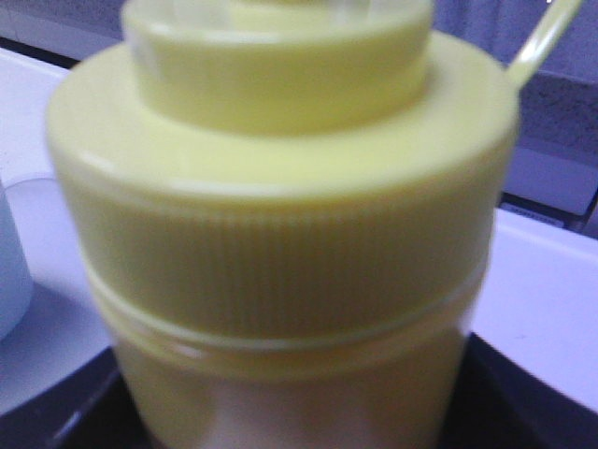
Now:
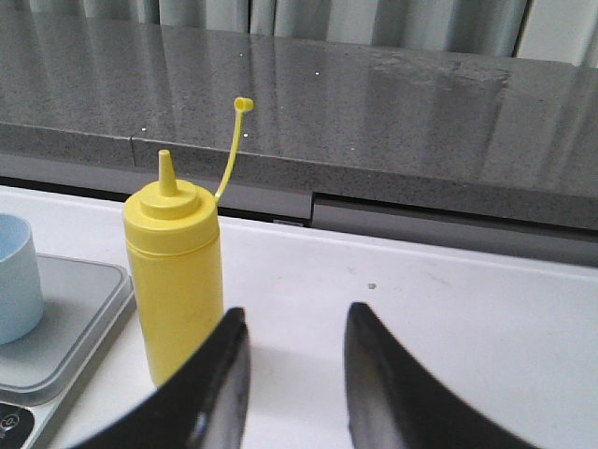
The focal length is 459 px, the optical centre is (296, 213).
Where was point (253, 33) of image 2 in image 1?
out of view
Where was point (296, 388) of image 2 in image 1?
out of view
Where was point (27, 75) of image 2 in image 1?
out of view
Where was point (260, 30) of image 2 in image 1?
out of view
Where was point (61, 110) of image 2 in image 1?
out of view
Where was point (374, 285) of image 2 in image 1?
out of view
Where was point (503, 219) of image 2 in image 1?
out of view
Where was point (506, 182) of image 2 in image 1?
out of view
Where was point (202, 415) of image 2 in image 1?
on the gripper
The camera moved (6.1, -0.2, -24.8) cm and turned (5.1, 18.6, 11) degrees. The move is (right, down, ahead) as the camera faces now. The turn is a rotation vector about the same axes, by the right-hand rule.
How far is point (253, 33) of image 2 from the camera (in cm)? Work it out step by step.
Match in image 1: out of view, so can't triangulate
Estimated depth ~ 107.5 cm
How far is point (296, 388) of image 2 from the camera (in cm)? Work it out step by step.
Match in image 1: out of view, so can't triangulate
Estimated depth ~ 38.4 cm
